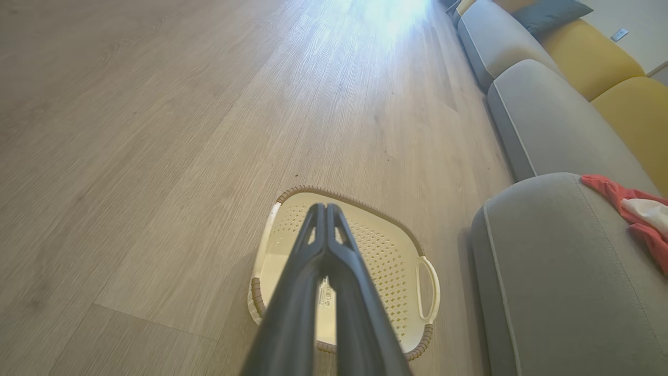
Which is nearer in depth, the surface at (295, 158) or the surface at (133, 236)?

surface at (133, 236)

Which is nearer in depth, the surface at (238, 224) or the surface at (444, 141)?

surface at (238, 224)

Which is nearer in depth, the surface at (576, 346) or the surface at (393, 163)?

surface at (576, 346)

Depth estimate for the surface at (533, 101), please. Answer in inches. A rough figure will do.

50

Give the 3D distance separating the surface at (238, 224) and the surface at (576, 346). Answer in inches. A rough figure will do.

26

